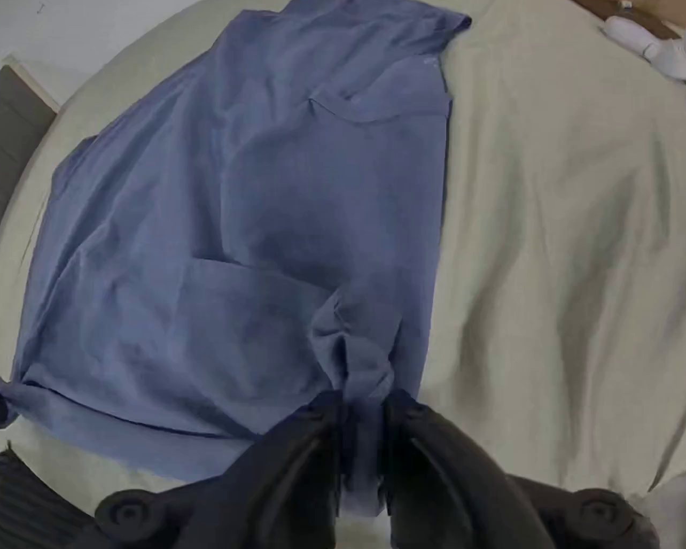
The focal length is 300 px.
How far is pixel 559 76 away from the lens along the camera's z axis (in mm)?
188

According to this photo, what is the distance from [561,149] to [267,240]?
0.221 meters

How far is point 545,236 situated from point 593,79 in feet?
0.636

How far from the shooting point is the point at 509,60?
0.671 ft

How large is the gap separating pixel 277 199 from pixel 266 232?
0.085ft

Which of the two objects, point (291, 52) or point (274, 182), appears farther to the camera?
point (291, 52)

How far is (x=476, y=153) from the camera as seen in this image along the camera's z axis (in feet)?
0.613

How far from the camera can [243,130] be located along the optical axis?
9.54 inches

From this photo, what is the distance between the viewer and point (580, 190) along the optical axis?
0.158 metres

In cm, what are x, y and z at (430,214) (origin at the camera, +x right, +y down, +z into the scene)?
(5.6, -3.9, 18.7)

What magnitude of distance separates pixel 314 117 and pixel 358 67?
0.227 feet

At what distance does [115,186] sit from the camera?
11.41 inches

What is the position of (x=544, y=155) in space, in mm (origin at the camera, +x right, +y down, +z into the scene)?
(140, -83, 170)

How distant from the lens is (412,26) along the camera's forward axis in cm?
23.1

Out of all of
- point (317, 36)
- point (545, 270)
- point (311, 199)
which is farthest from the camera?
point (317, 36)

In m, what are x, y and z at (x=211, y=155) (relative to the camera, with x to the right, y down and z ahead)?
(-0.122, -0.109, 0.251)

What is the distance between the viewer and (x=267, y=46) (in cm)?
26.7

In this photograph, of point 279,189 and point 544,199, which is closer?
point 544,199

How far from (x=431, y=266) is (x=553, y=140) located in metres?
0.134

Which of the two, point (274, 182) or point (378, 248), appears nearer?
point (378, 248)

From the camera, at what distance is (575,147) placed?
16.5 cm

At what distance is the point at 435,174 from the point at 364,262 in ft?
0.258

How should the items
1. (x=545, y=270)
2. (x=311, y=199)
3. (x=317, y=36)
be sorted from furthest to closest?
1. (x=317, y=36)
2. (x=311, y=199)
3. (x=545, y=270)
